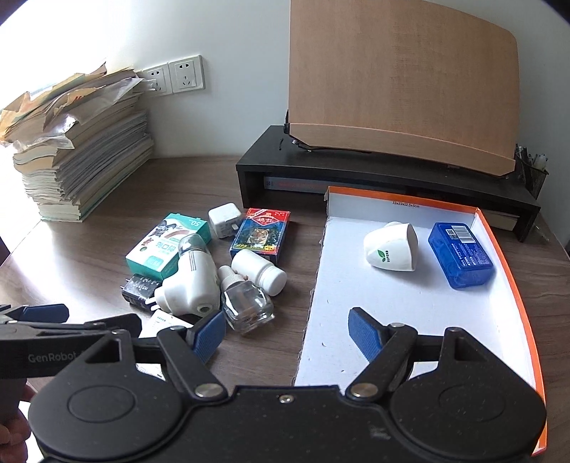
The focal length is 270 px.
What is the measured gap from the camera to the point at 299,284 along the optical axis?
0.969ft

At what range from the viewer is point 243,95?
488 mm

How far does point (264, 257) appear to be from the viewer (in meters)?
0.310

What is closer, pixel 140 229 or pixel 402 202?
pixel 402 202

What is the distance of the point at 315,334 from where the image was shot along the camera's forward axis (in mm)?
246

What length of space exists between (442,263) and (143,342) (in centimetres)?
32.4

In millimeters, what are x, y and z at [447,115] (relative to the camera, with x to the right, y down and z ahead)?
(247, -205, 313)

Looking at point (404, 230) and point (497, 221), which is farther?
point (497, 221)

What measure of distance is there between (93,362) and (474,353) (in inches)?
4.84

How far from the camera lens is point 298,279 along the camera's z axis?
302 millimetres

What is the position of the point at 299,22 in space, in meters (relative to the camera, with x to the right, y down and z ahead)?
(0.020, -0.347, 0.294)

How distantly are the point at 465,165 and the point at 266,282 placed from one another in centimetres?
34.5

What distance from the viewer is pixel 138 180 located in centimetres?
52.9

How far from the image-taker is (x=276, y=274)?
0.268 meters

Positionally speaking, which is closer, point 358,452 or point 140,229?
point 358,452

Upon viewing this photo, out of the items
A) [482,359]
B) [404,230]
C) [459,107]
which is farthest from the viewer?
[459,107]

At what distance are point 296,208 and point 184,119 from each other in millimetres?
386

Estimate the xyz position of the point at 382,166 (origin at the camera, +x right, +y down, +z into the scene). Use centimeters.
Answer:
(13.5, -11.6, 34.3)

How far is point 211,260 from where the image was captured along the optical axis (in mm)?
273

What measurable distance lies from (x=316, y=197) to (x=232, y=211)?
0.143m

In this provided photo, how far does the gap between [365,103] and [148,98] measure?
0.517m

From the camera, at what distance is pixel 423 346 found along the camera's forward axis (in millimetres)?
81

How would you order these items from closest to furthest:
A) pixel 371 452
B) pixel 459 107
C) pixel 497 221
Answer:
pixel 371 452 < pixel 459 107 < pixel 497 221
